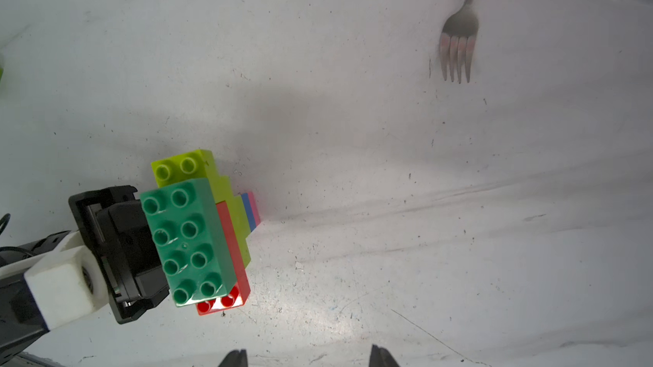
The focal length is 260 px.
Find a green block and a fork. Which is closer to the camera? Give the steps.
Green block: at (181, 212), depth ≈ 14.4 cm
Fork: at (461, 24), depth ≈ 21.4 cm
Comparison: 14.4 < 21.4
Closer: green block
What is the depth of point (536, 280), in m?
0.23
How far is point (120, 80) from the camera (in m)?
0.27
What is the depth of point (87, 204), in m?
0.20
